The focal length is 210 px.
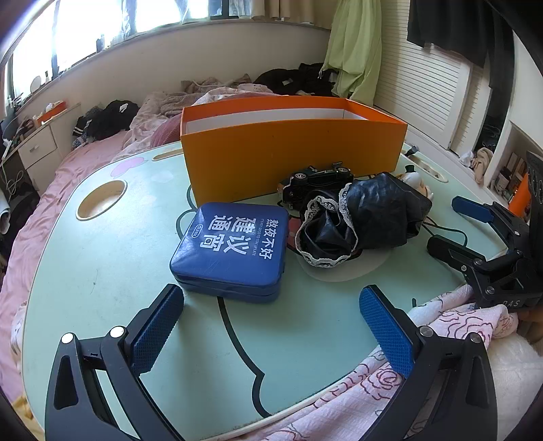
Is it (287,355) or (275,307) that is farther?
(275,307)

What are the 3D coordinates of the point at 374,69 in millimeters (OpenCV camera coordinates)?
(539, -819, 748)

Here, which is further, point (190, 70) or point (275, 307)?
point (190, 70)

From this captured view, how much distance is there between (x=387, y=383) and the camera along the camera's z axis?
6.3cm

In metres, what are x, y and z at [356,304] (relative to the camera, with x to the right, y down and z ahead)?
(0.052, 0.047, 0.114)

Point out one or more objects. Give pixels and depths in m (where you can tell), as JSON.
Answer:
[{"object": "toy car", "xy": [317, 183], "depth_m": 0.156}, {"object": "black lace-trimmed bag", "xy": [363, 221]}, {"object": "orange box", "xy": [292, 159], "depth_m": 0.174}, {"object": "blue case", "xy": [232, 249], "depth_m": 0.116}]

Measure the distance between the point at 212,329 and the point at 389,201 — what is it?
130 millimetres

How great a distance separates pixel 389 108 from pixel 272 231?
3.890 feet

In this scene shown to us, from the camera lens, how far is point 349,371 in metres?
0.08

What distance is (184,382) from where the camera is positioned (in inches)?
3.10

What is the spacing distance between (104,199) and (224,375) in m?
0.25

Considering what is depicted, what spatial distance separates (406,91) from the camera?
71.9 centimetres

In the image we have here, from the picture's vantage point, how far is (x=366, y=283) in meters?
0.12

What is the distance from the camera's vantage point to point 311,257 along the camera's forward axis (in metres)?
0.12

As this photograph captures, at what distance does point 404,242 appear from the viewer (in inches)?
4.80

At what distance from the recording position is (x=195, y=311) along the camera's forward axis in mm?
110

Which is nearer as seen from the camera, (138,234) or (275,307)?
(275,307)

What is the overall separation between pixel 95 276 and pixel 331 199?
0.19 m
